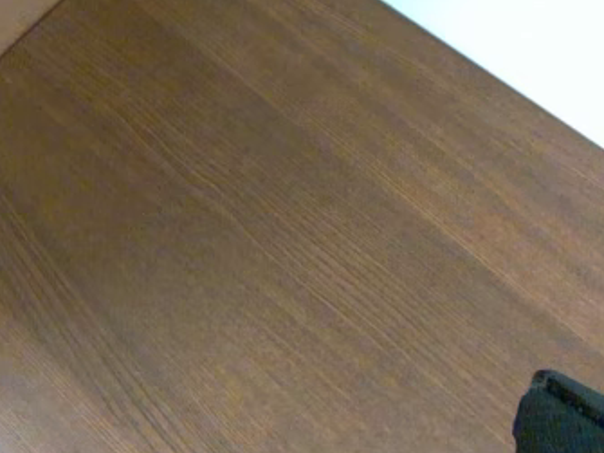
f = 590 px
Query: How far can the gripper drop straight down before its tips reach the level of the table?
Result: 366 mm
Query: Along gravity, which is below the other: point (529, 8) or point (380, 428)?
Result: point (380, 428)
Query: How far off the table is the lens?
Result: 467 mm
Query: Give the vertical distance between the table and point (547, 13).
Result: 94 mm
